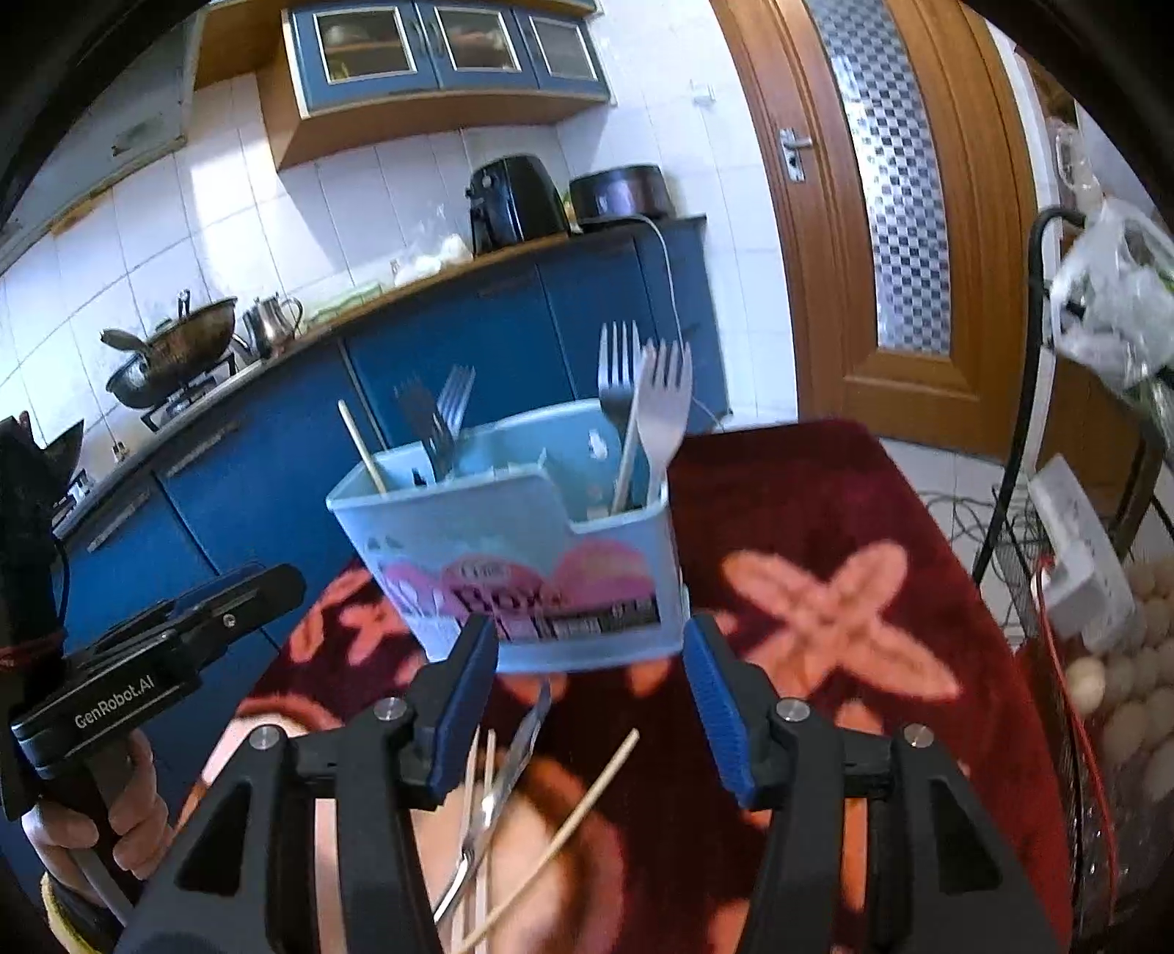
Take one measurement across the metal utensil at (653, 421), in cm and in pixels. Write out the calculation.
Real span: about 2.4 cm
Opposite edges: (636, 419), (685, 427)
Span in pixels = sqrt((685 - 636)^2 + (427 - 419)^2) = 50 px
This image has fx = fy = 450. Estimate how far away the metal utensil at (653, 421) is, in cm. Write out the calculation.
Distance = focal length * real span / span in pixels = 450 * 2.4 / 50 = 21.6 cm
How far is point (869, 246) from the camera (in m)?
0.966
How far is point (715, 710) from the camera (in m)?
0.085
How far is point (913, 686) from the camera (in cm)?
18.3
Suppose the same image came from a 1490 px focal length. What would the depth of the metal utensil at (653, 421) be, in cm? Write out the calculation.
Distance = focal length * real span / span in pixels = 1490 * 2.4 / 50 = 71.5 cm
